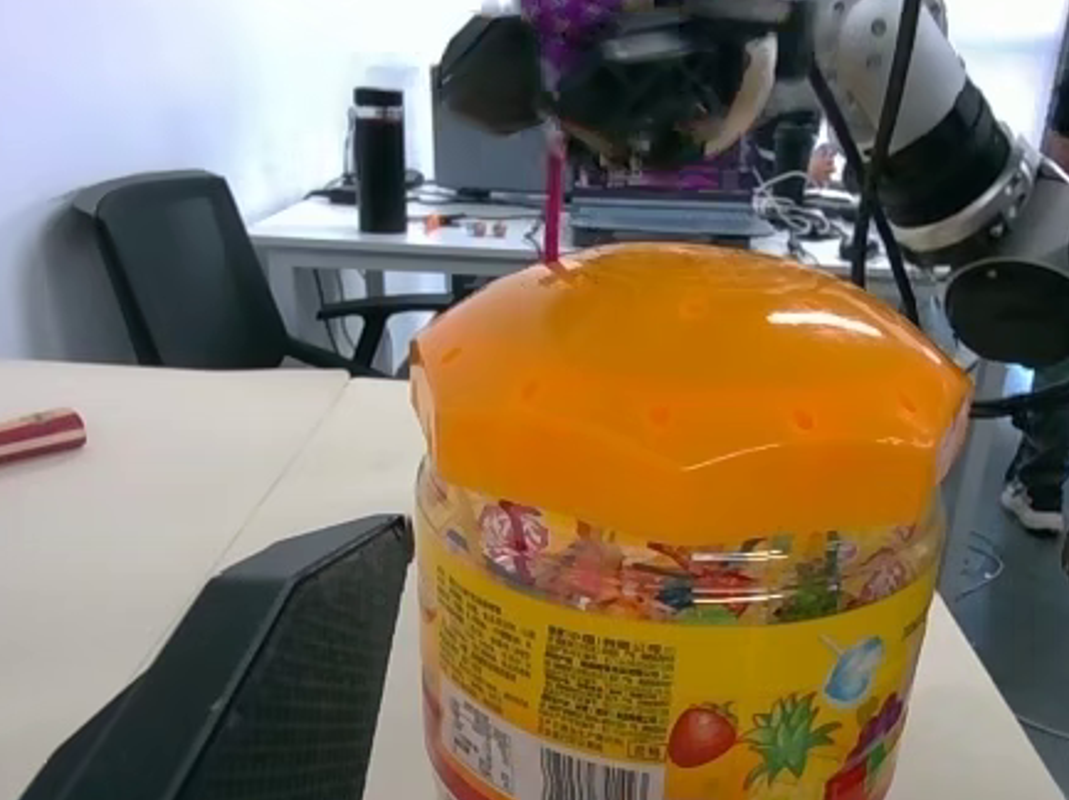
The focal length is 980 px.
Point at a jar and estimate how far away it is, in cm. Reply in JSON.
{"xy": [692, 443], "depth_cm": 17.1}
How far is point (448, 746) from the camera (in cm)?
22.8
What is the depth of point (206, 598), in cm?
7.3
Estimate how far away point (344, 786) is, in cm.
8.0
